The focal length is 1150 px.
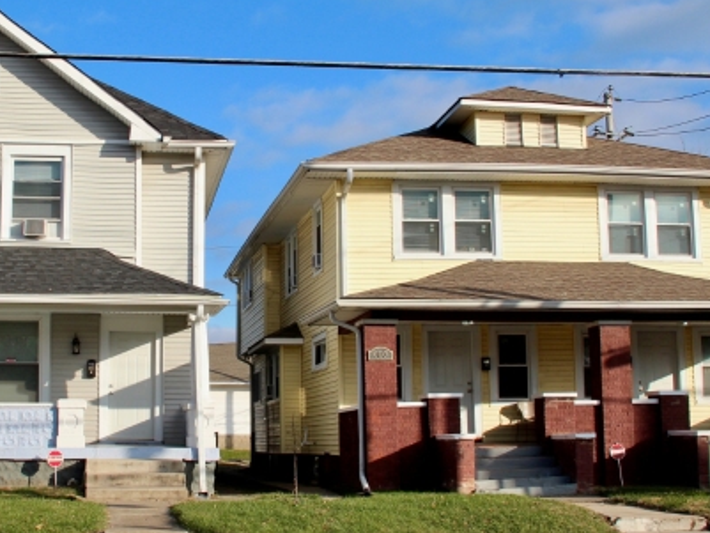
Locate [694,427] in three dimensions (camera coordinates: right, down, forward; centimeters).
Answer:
(619, 294, 2185)

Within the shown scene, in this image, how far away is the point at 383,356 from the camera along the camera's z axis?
1874 cm

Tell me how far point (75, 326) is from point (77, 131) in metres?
3.54

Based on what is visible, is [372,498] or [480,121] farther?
[480,121]

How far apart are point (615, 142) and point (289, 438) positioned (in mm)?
9344

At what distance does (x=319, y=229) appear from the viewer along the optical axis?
74.1ft

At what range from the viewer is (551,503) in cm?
1501

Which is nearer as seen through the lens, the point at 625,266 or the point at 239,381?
the point at 625,266

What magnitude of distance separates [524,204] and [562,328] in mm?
2380

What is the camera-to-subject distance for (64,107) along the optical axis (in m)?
20.3

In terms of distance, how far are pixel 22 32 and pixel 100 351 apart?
5.88 m

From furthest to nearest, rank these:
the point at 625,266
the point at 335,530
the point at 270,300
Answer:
the point at 270,300, the point at 625,266, the point at 335,530

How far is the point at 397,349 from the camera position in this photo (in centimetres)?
2051

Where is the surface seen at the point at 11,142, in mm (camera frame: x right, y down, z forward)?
(-6143, -2217, 20088)

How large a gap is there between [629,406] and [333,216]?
606 centimetres

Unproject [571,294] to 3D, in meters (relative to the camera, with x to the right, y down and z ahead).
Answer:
(3.54, 0.46, 19.42)

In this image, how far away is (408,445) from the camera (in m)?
18.7

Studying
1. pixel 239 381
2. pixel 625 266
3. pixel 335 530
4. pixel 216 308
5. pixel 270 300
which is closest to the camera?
pixel 335 530

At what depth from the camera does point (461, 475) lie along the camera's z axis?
705 inches

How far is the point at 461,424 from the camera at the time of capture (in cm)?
1932

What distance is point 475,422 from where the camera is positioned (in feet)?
68.6

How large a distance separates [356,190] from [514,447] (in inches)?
207

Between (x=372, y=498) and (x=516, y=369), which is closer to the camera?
(x=372, y=498)
